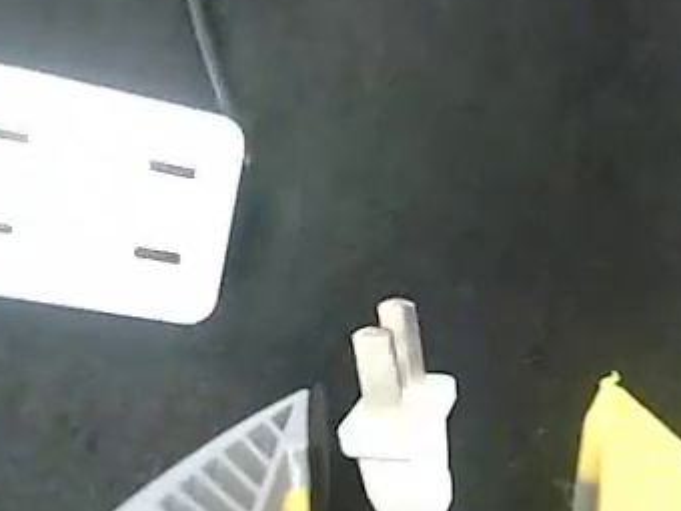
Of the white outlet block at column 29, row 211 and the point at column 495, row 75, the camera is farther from the point at column 495, row 75.
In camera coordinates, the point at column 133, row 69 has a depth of 14.4 cm.
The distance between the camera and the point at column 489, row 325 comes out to 16.3 cm.
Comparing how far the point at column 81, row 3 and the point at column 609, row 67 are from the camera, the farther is the point at column 609, row 67.
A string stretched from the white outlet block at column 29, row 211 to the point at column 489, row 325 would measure 8.2 cm.
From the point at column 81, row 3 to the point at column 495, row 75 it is 7.1 cm.
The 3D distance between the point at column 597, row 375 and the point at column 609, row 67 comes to 5.8 cm.
